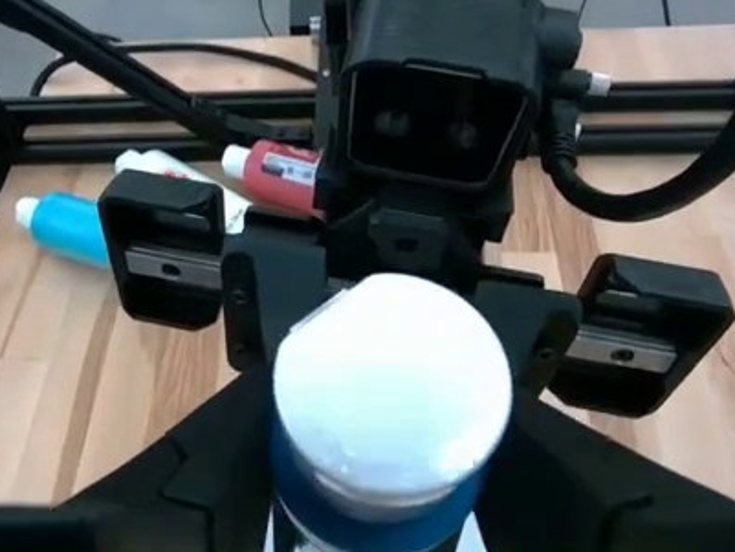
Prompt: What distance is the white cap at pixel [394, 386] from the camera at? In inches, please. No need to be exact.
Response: The camera is 3 inches from the white cap at pixel [394, 386].

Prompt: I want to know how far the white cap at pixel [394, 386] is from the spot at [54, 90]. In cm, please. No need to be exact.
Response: About 65 centimeters apart.

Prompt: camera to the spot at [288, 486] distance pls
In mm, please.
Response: The camera is 76 millimeters from the spot at [288, 486].

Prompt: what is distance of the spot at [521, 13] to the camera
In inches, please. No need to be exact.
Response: Approximately 6 inches.

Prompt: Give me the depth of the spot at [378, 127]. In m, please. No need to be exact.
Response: Estimated at 0.16 meters.

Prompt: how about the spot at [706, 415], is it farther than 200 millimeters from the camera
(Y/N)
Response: Y

